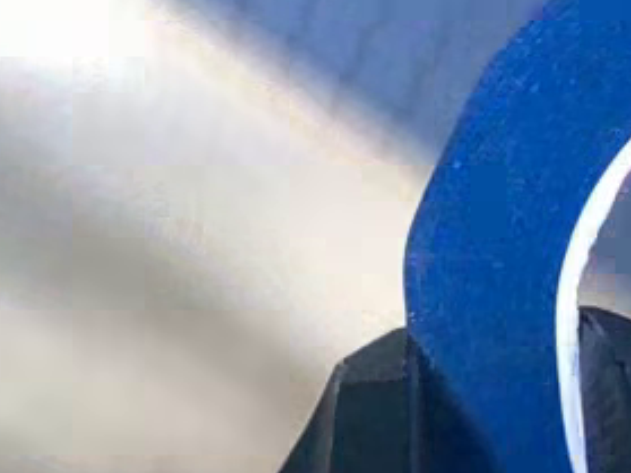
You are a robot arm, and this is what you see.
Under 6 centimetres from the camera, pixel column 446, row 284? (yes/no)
no
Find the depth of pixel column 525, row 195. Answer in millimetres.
around 93 millimetres
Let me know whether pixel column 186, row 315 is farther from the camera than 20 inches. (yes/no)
no
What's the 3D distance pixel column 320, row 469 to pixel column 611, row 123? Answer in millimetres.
around 48 millimetres
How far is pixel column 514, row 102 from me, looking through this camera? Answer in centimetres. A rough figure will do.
around 10 centimetres
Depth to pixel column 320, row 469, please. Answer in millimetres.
around 73 millimetres
